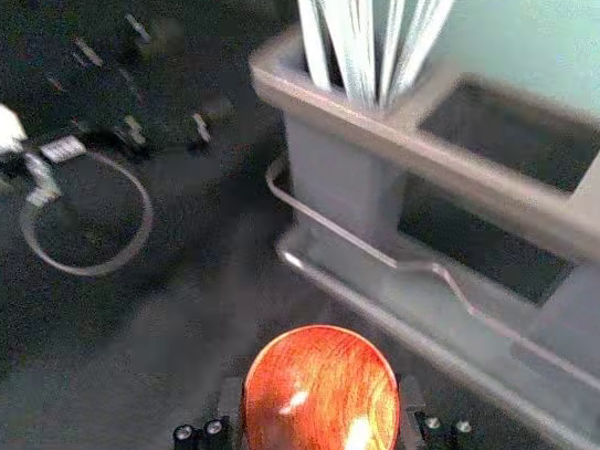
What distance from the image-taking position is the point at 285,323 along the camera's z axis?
0.303 metres

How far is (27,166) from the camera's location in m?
0.261

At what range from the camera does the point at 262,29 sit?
531 millimetres

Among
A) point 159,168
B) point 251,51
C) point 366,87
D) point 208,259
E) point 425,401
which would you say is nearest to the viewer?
point 366,87

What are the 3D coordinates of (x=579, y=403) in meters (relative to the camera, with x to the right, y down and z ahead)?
(0.159, 0.101, 0.247)

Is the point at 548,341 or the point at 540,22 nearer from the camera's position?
the point at 548,341

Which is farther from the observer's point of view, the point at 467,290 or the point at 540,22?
the point at 540,22

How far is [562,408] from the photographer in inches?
9.68

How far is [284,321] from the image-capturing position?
304 millimetres

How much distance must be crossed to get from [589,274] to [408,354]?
5.44 inches

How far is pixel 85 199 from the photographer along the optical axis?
0.378m

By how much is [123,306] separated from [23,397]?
0.277 feet

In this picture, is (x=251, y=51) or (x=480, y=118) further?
(x=251, y=51)

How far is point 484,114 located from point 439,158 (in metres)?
0.048

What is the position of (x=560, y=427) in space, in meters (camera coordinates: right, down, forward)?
(0.143, 0.111, 0.238)

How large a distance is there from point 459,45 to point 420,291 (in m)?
0.578

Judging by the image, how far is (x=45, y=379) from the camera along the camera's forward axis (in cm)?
28.8

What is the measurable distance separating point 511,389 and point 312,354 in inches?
6.00

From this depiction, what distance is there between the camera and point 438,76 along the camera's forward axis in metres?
0.195

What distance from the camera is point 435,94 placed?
189 millimetres

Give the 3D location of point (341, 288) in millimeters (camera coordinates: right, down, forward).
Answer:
(28, 43, 297)

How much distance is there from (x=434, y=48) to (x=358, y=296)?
61.7 centimetres

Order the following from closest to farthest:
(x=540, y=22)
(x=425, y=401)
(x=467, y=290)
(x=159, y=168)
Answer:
(x=425, y=401)
(x=467, y=290)
(x=159, y=168)
(x=540, y=22)
